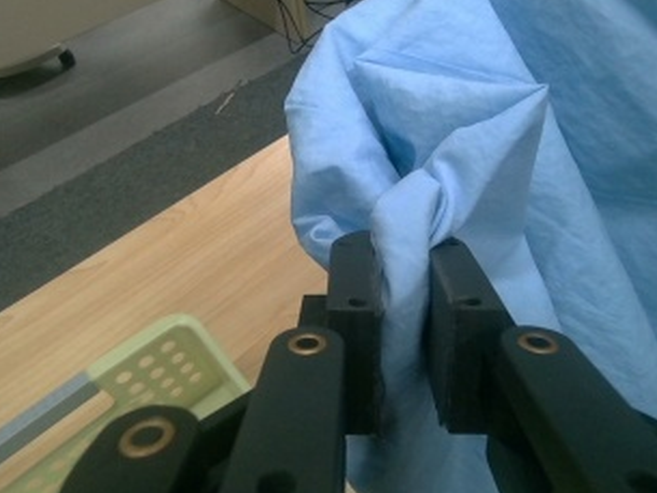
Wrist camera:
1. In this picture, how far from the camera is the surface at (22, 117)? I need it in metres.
1.587 metres.
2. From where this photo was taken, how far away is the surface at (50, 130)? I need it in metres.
1.530 metres.
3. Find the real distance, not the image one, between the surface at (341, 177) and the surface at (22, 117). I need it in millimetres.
1845 millimetres.
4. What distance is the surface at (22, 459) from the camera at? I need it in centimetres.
29.5 centimetres.
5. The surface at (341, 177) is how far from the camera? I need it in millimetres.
114 millimetres.
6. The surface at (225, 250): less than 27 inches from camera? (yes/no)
Yes.
